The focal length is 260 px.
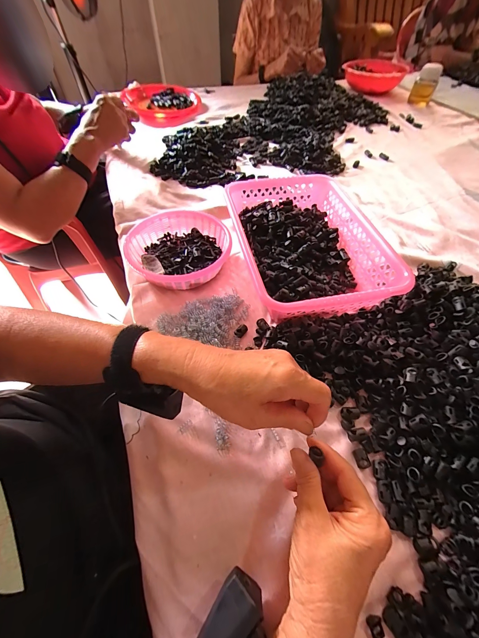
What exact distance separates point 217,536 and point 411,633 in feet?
0.56

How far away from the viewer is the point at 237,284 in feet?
1.45

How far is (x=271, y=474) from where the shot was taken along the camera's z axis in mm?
279

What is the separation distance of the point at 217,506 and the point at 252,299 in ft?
0.89

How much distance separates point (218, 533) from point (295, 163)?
29.52 inches

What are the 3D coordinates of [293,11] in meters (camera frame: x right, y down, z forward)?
(0.223, -1.268, 1.080)

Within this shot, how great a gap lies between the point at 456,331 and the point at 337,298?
163mm

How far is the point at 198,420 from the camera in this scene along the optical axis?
315 millimetres

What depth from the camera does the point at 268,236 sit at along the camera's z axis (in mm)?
456

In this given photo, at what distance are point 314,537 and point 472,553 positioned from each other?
164 millimetres

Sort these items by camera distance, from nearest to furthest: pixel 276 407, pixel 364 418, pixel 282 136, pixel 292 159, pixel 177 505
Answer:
pixel 276 407, pixel 177 505, pixel 364 418, pixel 292 159, pixel 282 136

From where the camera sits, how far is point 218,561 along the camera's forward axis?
0.793 feet

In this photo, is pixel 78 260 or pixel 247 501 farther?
pixel 78 260

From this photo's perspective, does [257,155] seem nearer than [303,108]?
Yes

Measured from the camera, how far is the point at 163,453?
0.961ft

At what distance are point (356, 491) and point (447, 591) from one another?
4.85 inches

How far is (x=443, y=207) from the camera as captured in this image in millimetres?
579

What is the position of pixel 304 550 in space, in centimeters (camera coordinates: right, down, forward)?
(4.9, 17.4, 19.8)

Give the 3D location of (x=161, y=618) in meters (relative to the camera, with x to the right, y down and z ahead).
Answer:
(-0.067, 0.256, 0.225)

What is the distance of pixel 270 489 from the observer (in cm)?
27.1

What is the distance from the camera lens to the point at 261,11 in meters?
1.08

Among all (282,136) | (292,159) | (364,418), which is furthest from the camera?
(282,136)

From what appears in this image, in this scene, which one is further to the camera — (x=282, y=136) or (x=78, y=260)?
(x=282, y=136)
